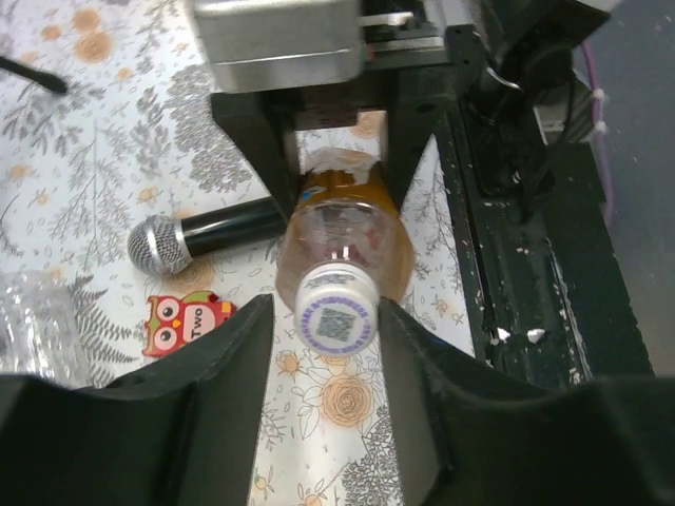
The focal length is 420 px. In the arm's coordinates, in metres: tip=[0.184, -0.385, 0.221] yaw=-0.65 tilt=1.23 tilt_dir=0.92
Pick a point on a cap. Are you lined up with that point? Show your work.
Cap: pixel (335, 299)
Where the gripper would land if lowered straight down: (325, 306)
Gap right in the picture: about 0.003 m
Gap up in the picture: about -0.001 m
Picture right, in the arm's axes = (cos(yaw), sin(yaw)) = (cos(-0.65), sin(-0.65)) = (0.796, -0.605)
Picture up, in the arm's axes = (-sin(yaw), cos(yaw)) = (0.605, 0.796)
Move = gap right * picture right + gap up * picture up = 0.003 * (0.796, -0.605) + (-0.001) * (0.605, 0.796) = (0.002, -0.003) m
Goal = tip + move = (0.184, -0.385) + (0.002, -0.003) = (0.186, -0.388) m
Distance to move = sqrt(0.002^2 + (-0.003)^2) = 0.004 m
Lined up (within 0.02 m)? 0.004 < 0.02, so yes
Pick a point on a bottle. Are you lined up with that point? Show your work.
Bottle: pixel (348, 255)
Where the gripper would land if lowered straight down: (325, 306)
Gap right in the picture: about 0.009 m
Gap up in the picture: about 0.021 m
Picture right, in the arm's axes = (cos(yaw), sin(yaw)) = (cos(-0.65), sin(-0.65)) = (0.796, -0.605)
Picture up, in the arm's axes = (-sin(yaw), cos(yaw)) = (0.605, 0.796)
Move = gap right * picture right + gap up * picture up = 0.009 * (0.796, -0.605) + 0.021 * (0.605, 0.796) = (0.020, 0.011) m
Goal = tip + move = (0.184, -0.385) + (0.020, 0.011) = (0.204, -0.374) m
Distance to move = sqrt(0.020^2 + 0.011^2) = 0.023 m
Lined up (within 0.02 m)? 0.023 >= 0.02, so no
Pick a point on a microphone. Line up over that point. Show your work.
Microphone: pixel (165, 242)
Where the gripper would land if lowered straight down: (325, 306)
Gap right in the picture: about -0.126 m
Gap up in the picture: about 0.084 m
Picture right, in the arm's axes = (cos(yaw), sin(yaw)) = (cos(-0.65), sin(-0.65)) = (0.796, -0.605)
Picture up, in the arm's axes = (-sin(yaw), cos(yaw)) = (0.605, 0.796)
Move = gap right * picture right + gap up * picture up = -0.126 * (0.796, -0.605) + 0.084 * (0.605, 0.796) = (-0.049, 0.143) m
Goal = tip + move = (0.184, -0.385) + (-0.049, 0.143) = (0.135, -0.242) m
Distance to move = sqrt((-0.049)^2 + 0.143^2) = 0.151 m
Lined up to begin with (within 0.02 m)? 0.151 >= 0.02, so no
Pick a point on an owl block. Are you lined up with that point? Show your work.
Owl block: pixel (179, 322)
Where the gripper would land if lowered straight down: (325, 306)
Gap right in the picture: about -0.117 m
Gap up in the picture: about 0.029 m (measured in the arm's xy plane; from this camera angle, the point appears below the landing spot)
Picture right, in the arm's axes = (cos(yaw), sin(yaw)) = (cos(-0.65), sin(-0.65)) = (0.796, -0.605)
Picture up, in the arm's axes = (-sin(yaw), cos(yaw)) = (0.605, 0.796)
Move = gap right * picture right + gap up * picture up = -0.117 * (0.796, -0.605) + 0.029 * (0.605, 0.796) = (-0.076, 0.094) m
Goal = tip + move = (0.184, -0.385) + (-0.076, 0.094) = (0.108, -0.291) m
Distance to move = sqrt((-0.076)^2 + 0.094^2) = 0.121 m
Lined up (within 0.02 m)? 0.121 >= 0.02, so no
